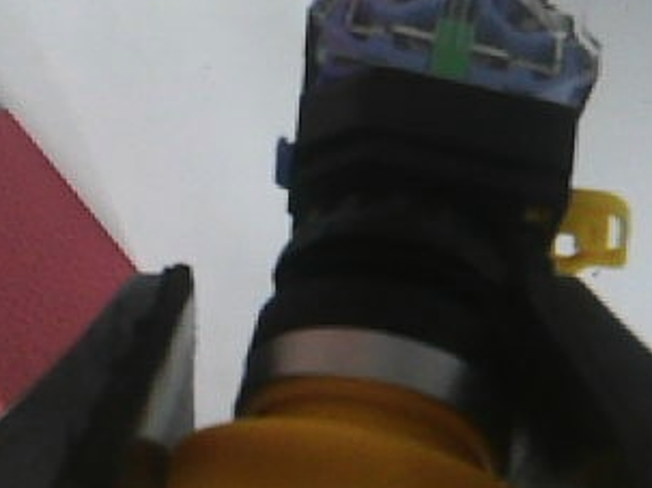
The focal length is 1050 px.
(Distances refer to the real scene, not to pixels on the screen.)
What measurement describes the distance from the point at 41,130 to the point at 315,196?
171 millimetres

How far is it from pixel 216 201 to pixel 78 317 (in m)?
0.042

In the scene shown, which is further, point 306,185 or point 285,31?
point 285,31

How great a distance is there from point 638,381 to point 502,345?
19 mm

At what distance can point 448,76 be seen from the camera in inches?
4.78

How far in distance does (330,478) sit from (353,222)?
0.092 feet

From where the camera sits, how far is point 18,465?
0.081 metres

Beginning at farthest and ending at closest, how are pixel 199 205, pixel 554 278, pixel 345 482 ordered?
pixel 199 205 > pixel 554 278 > pixel 345 482

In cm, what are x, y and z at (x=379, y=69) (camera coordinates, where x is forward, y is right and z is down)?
(11.9, 0.6, -2.0)

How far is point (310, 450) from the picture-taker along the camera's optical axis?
0.095m

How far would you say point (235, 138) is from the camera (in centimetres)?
25.3

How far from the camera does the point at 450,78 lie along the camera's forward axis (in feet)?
0.396

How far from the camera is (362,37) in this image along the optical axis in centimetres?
12.5

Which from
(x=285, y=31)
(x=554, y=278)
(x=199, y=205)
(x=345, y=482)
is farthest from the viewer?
(x=199, y=205)

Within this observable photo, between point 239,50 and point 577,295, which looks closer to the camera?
point 577,295

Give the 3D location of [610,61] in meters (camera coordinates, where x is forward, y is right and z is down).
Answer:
(0.213, 0.058, -0.037)

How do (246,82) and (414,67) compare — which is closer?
(414,67)

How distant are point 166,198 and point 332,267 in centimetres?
16.1

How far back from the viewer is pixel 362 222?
0.111 meters

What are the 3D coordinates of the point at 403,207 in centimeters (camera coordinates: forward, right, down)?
(11.2, 0.8, -0.4)

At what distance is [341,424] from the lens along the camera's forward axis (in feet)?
0.326

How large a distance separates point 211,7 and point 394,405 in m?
0.160

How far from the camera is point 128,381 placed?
97 mm
